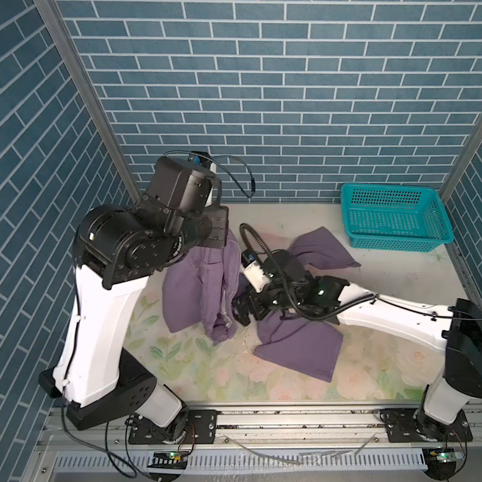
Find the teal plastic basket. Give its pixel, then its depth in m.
(376, 217), 1.189 m
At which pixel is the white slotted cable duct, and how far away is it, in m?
(394, 459), 0.715 m
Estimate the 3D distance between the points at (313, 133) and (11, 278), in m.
0.876
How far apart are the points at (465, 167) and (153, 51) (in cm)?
106.7
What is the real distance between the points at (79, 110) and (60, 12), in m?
0.232
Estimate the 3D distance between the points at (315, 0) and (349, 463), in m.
1.083
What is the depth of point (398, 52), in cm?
84.2
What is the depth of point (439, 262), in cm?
106.9
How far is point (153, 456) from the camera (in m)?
0.728
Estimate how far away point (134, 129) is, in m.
1.018
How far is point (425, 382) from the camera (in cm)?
82.6
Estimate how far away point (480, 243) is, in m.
1.037
